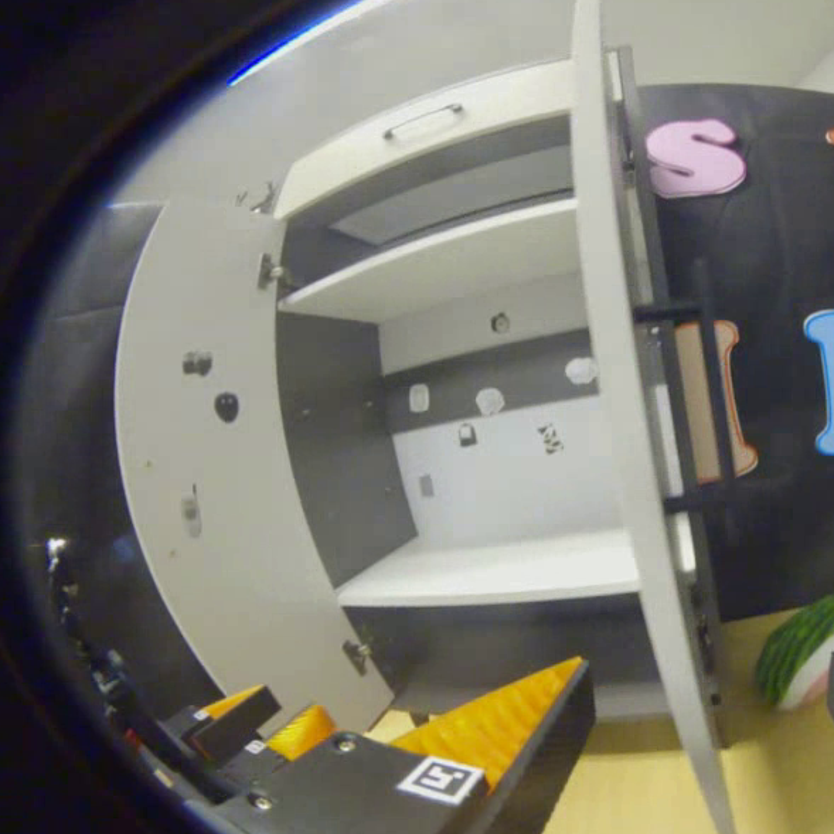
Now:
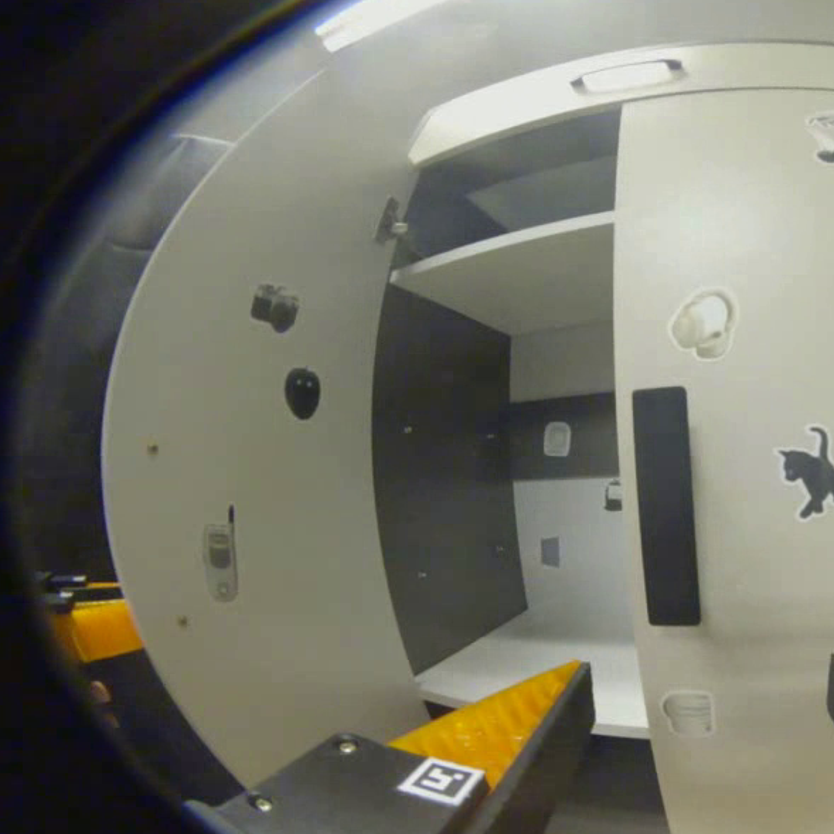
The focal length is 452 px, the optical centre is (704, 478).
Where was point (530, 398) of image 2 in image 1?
[396, 370]
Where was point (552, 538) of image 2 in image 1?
[426, 475]
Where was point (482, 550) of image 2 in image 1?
[373, 493]
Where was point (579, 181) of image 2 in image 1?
[409, 197]
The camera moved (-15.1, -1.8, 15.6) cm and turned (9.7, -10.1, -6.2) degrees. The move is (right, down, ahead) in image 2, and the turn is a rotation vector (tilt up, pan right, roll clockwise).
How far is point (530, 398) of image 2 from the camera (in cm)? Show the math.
Match in image 1: (396, 370)
Lens distortion: too large to triangulate
Depth by eye ≈ 59.3 cm
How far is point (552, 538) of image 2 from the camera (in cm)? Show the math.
Match in image 1: (426, 475)
Lens distortion: too large to triangulate
Depth by eye ≈ 59.6 cm
